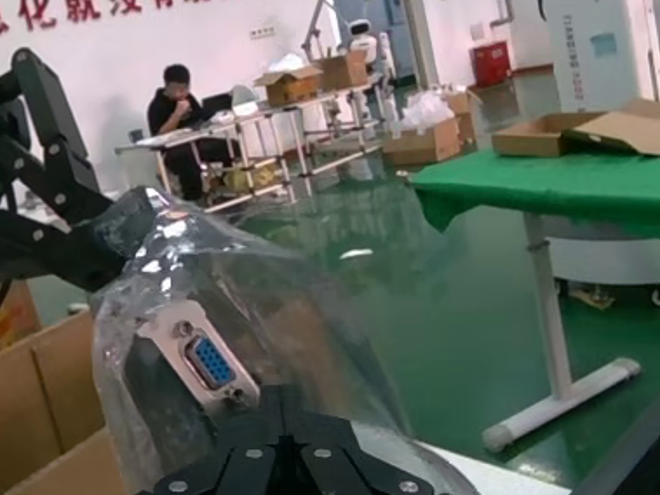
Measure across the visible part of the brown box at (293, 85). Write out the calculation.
Actual size ≈ 39.4 cm
Opposite edges: (267, 91), (320, 80)
Size in pixels = √((320 - 267)² + (91 - 80)²) = 54 px
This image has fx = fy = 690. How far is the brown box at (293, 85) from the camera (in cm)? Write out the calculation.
Distance from the camera = focal length × actual size / size in pixels = 690 × 39.4 / 54 = 503.4 cm
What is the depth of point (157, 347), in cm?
18.3
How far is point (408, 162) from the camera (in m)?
4.925
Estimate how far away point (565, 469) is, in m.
1.616
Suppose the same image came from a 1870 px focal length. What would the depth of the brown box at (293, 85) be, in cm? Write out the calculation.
Distance from the camera = focal length × actual size / size in pixels = 1870 × 39.4 / 54 = 1364.4 cm
